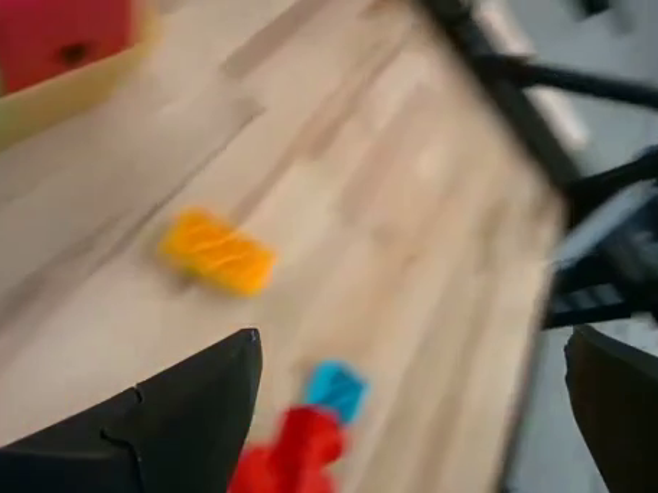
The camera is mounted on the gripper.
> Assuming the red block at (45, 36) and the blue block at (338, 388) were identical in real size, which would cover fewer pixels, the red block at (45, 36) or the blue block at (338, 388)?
the blue block
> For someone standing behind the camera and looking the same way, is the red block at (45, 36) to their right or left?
left
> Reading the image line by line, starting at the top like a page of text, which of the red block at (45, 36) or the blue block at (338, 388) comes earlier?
the red block
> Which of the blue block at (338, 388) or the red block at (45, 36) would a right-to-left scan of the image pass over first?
the blue block
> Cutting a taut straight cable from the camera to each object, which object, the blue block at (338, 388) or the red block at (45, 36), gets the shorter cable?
the red block
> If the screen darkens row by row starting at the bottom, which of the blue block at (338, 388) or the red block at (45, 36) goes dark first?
the blue block
